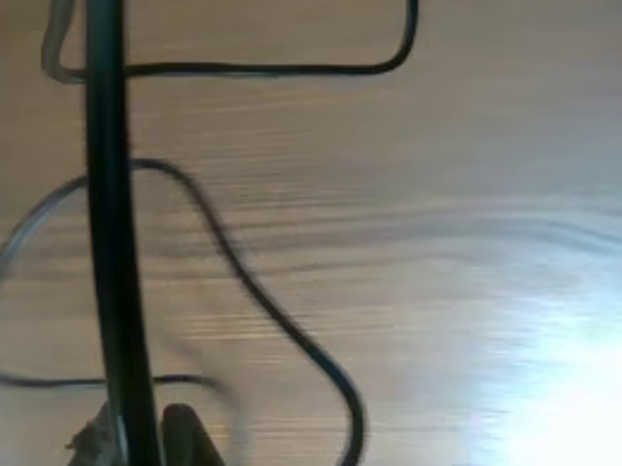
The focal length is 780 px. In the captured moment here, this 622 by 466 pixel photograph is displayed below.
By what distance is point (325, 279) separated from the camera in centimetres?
31.7

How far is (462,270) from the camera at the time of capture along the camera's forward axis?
1.035ft

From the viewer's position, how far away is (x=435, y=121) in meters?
0.294

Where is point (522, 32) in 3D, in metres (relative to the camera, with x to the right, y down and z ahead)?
(0.072, -0.070, 0.284)

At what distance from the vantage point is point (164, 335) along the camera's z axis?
32.6 centimetres

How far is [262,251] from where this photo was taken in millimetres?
312

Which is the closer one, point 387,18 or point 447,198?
point 387,18

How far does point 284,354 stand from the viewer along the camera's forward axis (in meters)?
0.329

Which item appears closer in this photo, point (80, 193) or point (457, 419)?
point (80, 193)

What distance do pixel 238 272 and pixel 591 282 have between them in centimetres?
13.1

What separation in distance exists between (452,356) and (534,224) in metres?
0.061

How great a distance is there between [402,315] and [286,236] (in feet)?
0.180

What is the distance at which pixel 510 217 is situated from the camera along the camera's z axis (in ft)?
1.010

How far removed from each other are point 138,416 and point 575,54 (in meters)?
0.243

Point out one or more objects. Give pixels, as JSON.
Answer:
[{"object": "cable", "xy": [154, 166]}]

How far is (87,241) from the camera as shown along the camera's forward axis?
0.310m

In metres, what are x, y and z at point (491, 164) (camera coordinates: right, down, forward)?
(0.064, -0.026, 0.300)
